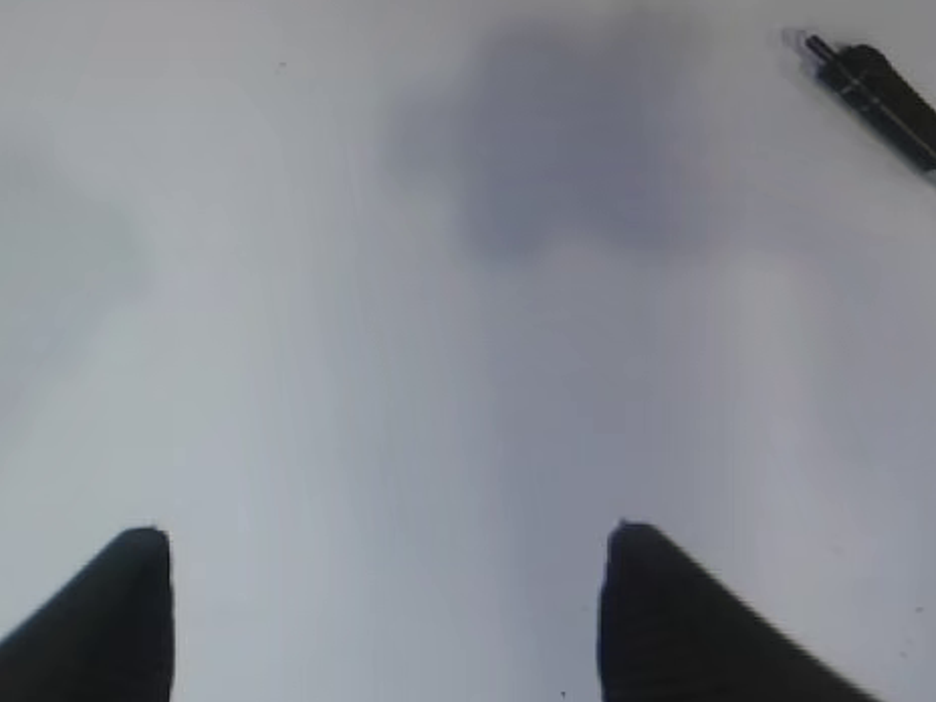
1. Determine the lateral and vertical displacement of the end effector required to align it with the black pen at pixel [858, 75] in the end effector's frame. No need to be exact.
14 cm to the right and 4 cm up.
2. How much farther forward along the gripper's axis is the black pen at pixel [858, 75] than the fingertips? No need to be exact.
19 cm.
